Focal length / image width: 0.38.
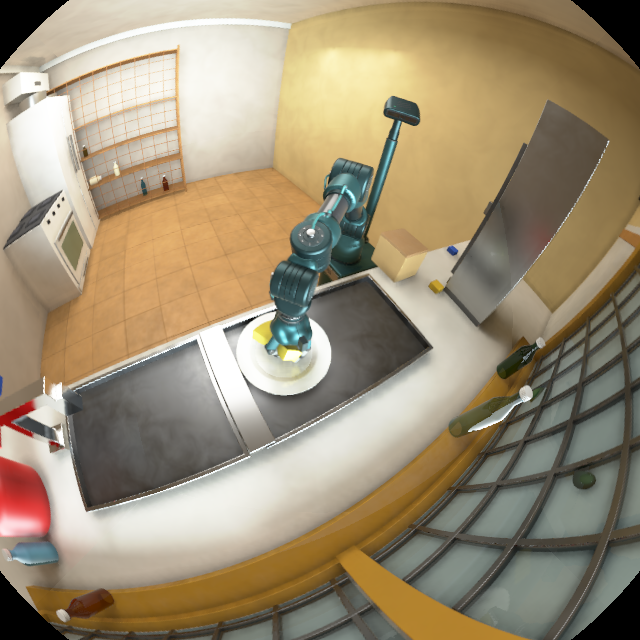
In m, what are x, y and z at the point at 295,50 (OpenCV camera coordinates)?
(-0.342, -3.763, 1.905)

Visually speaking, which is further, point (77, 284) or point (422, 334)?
point (77, 284)

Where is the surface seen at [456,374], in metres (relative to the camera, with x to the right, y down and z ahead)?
(0.458, 0.183, 0.722)

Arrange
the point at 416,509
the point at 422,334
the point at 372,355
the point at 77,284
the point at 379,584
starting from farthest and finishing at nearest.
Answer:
the point at 77,284
the point at 422,334
the point at 372,355
the point at 416,509
the point at 379,584

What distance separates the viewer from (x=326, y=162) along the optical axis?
2.58 meters

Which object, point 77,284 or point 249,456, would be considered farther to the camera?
point 77,284

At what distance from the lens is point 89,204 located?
77.82 inches

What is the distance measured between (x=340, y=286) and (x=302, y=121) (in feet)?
10.30

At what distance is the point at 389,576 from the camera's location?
203 millimetres

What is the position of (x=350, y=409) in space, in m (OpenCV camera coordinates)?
(0.080, 0.235, 0.611)

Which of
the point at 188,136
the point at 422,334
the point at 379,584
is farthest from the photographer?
the point at 188,136

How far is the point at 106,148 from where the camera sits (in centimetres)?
177.3

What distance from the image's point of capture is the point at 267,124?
9.976 feet

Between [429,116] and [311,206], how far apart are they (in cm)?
195.4

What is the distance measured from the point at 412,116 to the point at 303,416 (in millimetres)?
1095

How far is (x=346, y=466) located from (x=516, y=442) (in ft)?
1.33

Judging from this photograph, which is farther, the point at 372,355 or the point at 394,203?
the point at 394,203

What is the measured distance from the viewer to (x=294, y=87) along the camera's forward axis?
92.20 inches

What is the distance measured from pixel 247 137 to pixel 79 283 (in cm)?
321.9

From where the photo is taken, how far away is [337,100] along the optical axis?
6.351ft

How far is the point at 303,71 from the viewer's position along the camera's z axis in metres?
2.05

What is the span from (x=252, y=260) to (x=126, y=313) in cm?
127.3

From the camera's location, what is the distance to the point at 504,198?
57.5 centimetres
